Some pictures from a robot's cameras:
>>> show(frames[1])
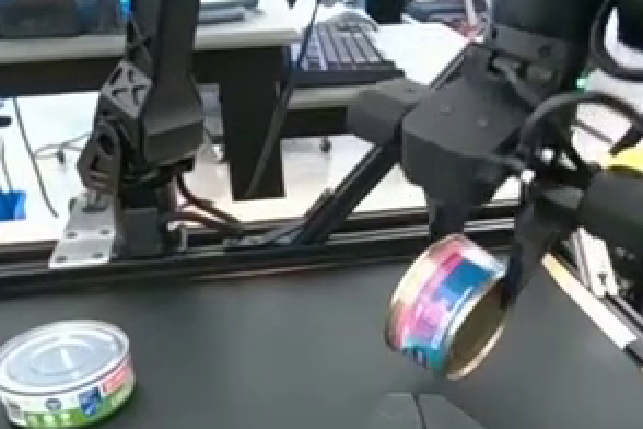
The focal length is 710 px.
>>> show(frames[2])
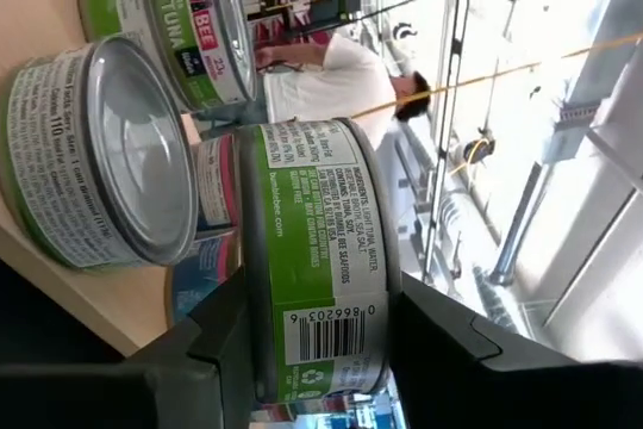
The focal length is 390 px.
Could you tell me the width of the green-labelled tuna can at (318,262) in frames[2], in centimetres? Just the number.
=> 3.3
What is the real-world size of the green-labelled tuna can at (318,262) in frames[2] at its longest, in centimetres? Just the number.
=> 6.8
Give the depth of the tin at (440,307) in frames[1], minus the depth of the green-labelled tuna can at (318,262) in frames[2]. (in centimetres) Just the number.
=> 33.3
